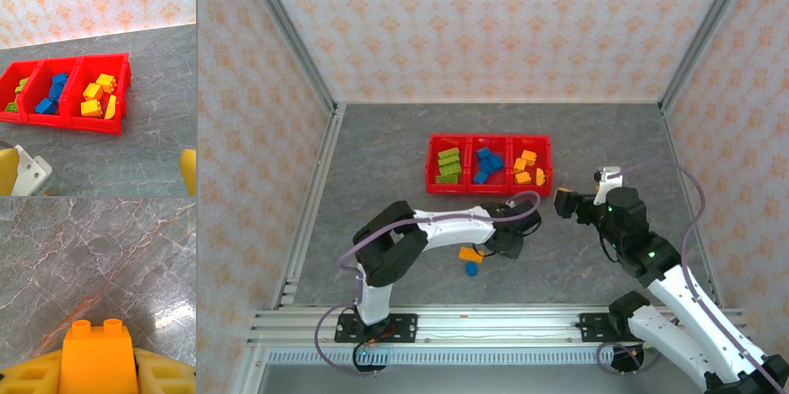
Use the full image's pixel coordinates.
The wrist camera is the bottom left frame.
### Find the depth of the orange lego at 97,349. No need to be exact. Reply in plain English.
It's 70 mm away.

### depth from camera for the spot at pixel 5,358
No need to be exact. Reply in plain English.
Approximately 94 mm.

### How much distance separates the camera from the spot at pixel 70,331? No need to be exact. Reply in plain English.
About 81 mm from the camera.

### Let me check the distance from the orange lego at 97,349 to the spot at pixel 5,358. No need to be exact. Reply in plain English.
About 61 mm.

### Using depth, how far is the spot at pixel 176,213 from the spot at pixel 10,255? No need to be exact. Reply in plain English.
Estimated: 85 mm.

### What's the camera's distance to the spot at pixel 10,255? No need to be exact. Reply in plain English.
I'd say 82 mm.

